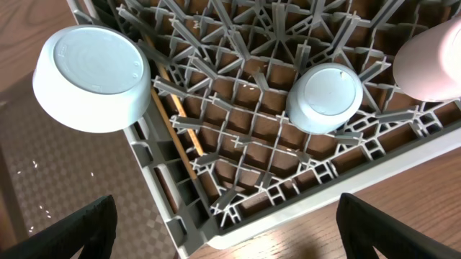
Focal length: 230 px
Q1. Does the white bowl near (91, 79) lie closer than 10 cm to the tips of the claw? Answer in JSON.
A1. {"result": false}

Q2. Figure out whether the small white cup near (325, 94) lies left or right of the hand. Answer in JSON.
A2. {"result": "right"}

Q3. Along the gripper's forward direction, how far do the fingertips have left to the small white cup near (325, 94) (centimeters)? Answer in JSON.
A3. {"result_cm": 13.3}

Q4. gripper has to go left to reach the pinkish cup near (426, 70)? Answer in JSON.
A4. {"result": false}

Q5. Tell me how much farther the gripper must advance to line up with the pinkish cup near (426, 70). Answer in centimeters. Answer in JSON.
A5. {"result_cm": 12.8}

